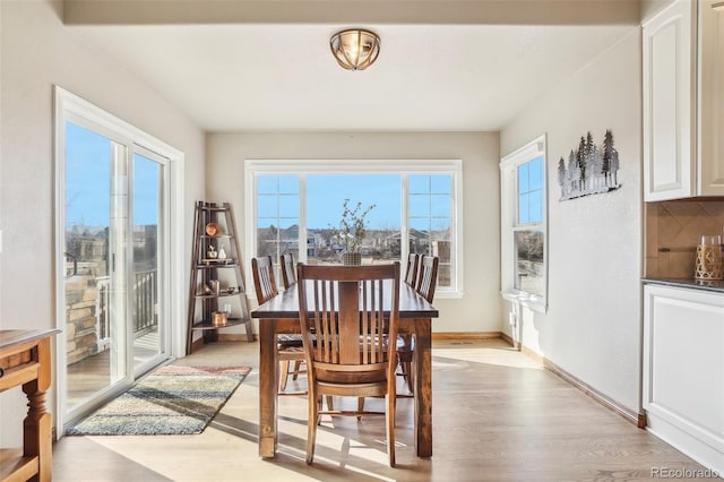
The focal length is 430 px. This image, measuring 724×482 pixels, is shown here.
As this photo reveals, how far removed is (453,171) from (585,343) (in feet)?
8.21

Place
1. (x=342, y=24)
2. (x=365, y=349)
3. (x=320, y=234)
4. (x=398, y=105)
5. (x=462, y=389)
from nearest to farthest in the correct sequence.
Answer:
(x=365, y=349) → (x=342, y=24) → (x=462, y=389) → (x=398, y=105) → (x=320, y=234)

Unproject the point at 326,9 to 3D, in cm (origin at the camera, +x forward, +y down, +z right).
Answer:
(256, -137, -21)

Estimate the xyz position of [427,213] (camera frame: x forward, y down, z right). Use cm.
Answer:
(516, -33, 78)

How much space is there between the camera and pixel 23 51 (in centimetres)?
221

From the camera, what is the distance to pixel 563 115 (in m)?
3.56

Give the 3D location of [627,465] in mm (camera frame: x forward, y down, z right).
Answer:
(2203, 1145, 1353)

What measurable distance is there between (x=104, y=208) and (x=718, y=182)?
381cm

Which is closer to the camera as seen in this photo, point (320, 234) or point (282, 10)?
point (282, 10)

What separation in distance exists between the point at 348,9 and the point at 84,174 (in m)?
2.02

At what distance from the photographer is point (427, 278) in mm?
3148

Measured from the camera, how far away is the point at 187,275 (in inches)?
175

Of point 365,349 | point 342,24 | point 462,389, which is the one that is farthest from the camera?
point 462,389

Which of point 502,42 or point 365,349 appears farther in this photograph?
point 502,42

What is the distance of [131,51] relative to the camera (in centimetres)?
292

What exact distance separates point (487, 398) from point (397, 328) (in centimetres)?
140

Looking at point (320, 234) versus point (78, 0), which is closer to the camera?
point (78, 0)

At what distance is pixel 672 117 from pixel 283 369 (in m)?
2.90

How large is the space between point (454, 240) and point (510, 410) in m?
2.48

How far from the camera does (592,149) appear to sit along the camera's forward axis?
3.14 m

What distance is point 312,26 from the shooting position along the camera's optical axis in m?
2.58

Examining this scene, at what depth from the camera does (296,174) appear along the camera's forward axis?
5.12 metres

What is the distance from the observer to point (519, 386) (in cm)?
342
